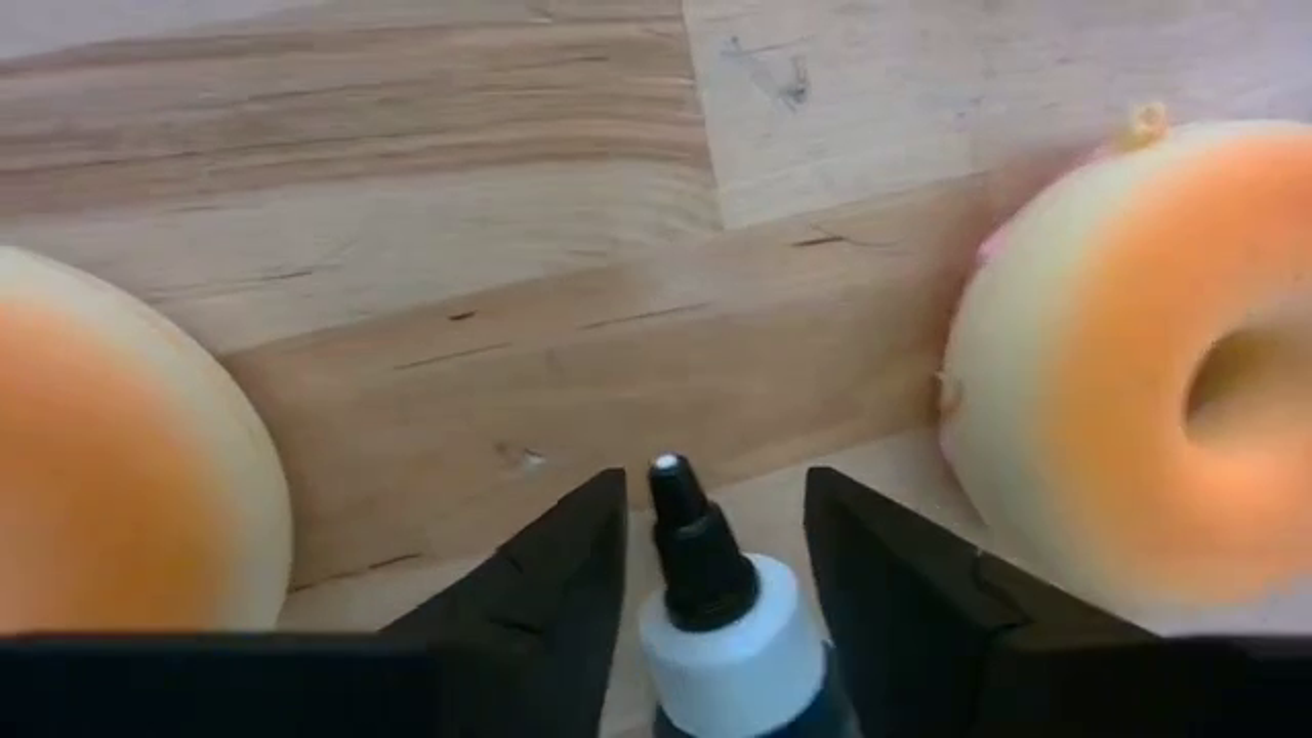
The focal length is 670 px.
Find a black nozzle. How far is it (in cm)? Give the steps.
Location: (706, 595)
Edge pixels: (691, 467), (719, 629)
Span in the image = √((719 - 691)² + (629 - 467)²) = 164 px
True span ≈ 2.4 cm
Distance from the camera = focal length × true span / span in the image = 670 × 2.4 / 164 = 9.8 cm
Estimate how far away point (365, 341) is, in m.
0.10
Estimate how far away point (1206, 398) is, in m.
0.11
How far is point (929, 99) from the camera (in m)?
0.11
